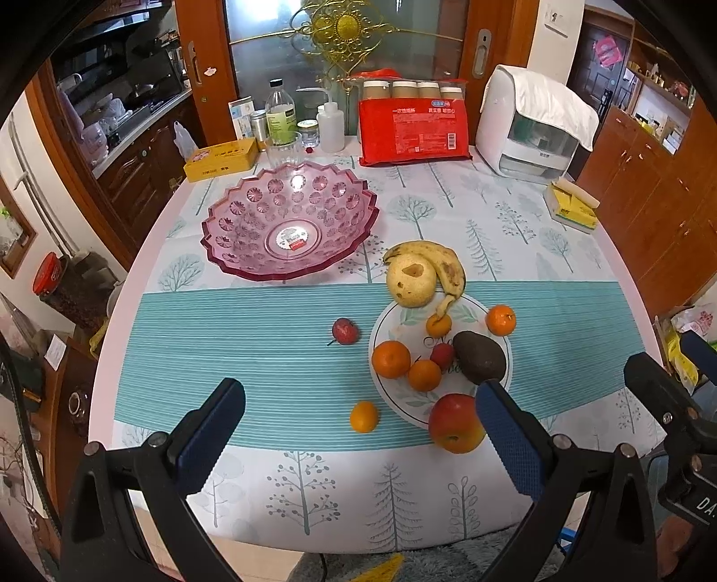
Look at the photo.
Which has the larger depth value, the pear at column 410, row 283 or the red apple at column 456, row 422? The pear is the farther one.
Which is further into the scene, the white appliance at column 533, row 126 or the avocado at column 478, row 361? The white appliance, it's more distant.
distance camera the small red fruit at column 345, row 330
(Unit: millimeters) About 330 mm from the camera.
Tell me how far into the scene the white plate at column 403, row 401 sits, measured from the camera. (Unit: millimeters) Around 316 mm.
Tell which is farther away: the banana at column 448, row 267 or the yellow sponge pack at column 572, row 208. The yellow sponge pack is more distant.
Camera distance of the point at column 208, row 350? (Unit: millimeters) Close to 342 mm.
